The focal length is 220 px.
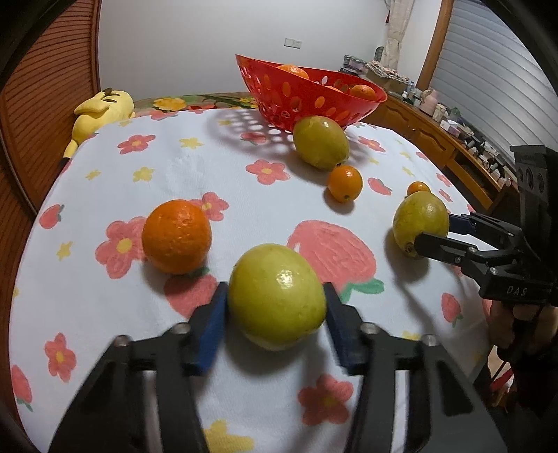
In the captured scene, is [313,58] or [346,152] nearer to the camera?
[346,152]

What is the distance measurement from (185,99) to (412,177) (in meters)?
1.26

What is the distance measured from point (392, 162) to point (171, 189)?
32.6 centimetres

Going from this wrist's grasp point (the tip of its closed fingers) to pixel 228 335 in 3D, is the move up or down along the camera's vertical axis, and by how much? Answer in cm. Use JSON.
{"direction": "down", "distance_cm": 2.4}

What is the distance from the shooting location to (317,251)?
0.527ft

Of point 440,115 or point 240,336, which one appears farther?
point 440,115

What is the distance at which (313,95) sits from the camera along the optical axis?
20.3cm

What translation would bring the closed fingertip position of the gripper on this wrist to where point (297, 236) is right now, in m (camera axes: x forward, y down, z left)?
(0.035, -0.031, -0.016)

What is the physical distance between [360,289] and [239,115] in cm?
30.7

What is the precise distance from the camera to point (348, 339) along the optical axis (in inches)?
2.88

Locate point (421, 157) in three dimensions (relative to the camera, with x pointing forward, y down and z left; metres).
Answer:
(0.373, -0.163, -0.317)

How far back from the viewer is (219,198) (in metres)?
0.18

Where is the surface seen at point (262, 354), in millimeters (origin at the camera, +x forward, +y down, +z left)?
(106, 68, 8)

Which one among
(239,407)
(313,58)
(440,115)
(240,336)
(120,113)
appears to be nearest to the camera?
(239,407)

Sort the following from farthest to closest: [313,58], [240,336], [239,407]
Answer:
[313,58], [240,336], [239,407]

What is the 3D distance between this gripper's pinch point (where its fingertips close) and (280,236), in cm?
4.5

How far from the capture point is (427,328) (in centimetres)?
12.9

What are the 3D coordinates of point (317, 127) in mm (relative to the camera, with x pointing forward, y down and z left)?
(197, -106, -41)

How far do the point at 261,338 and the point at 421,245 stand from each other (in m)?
0.13

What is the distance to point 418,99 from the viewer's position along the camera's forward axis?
128.6cm

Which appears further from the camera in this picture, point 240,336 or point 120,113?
point 120,113

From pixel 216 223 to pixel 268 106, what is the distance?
192 millimetres

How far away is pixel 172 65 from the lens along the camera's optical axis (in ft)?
4.20

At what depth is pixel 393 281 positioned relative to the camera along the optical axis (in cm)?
15.4

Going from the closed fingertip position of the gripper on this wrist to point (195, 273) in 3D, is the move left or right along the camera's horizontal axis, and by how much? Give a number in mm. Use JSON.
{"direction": "left", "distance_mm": 52}

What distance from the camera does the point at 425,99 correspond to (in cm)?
118.3

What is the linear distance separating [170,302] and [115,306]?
0.130ft
